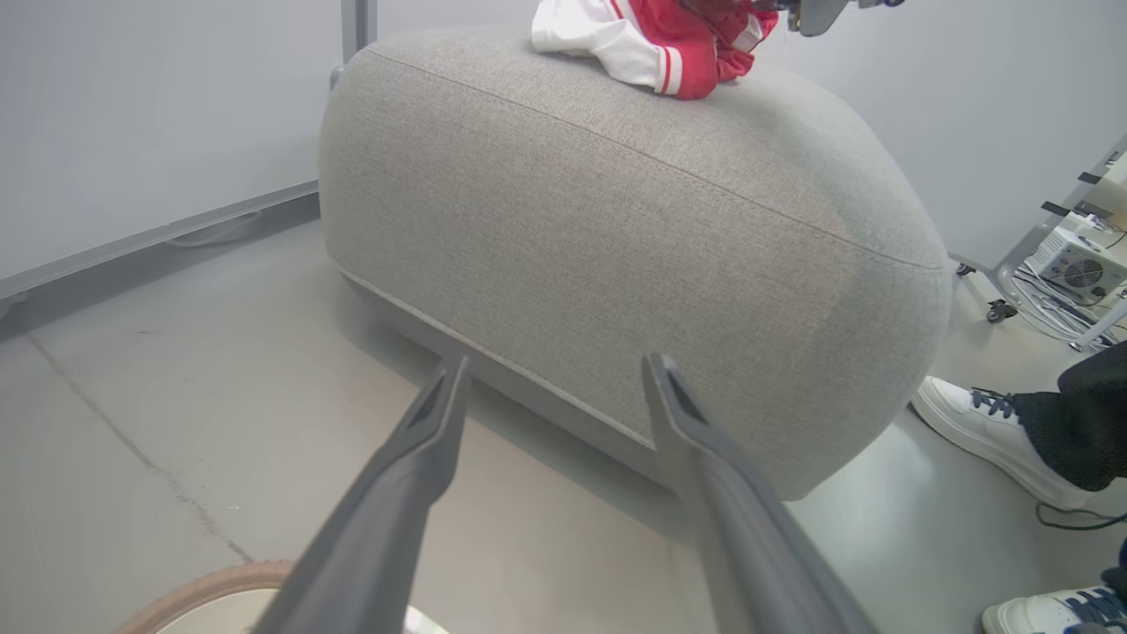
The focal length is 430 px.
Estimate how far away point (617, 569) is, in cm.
39.3
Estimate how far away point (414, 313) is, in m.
0.428
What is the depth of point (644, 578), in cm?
39.3
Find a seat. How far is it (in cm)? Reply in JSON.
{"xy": [616, 246], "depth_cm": 29.8}
